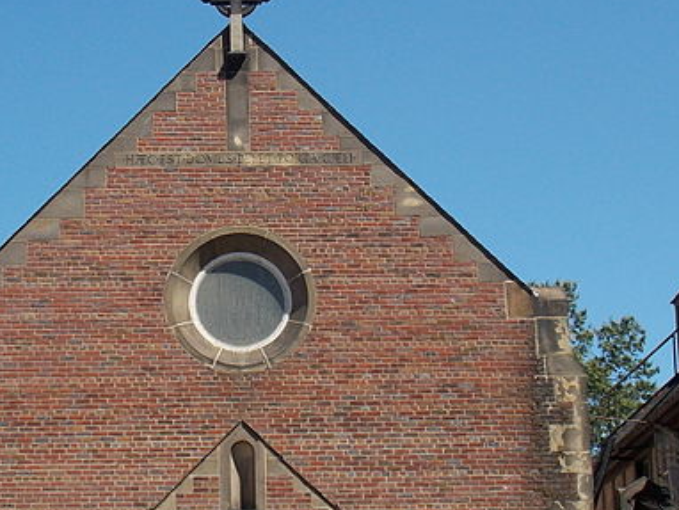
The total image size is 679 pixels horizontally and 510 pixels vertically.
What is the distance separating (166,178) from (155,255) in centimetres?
107

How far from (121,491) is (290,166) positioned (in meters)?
4.85

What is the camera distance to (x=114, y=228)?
22.3m

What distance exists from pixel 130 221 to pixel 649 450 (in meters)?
11.8

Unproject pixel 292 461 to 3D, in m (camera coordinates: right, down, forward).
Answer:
(-0.59, 2.59, 21.49)

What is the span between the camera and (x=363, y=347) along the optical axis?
22021 millimetres

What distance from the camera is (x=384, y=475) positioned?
2158 cm

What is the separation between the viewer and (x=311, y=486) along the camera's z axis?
20.2m

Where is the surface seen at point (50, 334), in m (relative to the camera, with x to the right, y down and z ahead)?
(-3.70, 1.02, 21.82)

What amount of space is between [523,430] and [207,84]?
6.23 m

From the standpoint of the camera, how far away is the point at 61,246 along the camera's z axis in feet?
72.8

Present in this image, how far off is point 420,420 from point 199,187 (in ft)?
13.8

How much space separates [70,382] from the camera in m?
21.6

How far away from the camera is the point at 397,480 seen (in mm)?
21555

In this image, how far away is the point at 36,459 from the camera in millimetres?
21310

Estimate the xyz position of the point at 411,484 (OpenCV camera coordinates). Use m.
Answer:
(0.91, 2.89, 21.56)

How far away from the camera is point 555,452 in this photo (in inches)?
852

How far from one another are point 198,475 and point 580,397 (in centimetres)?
510
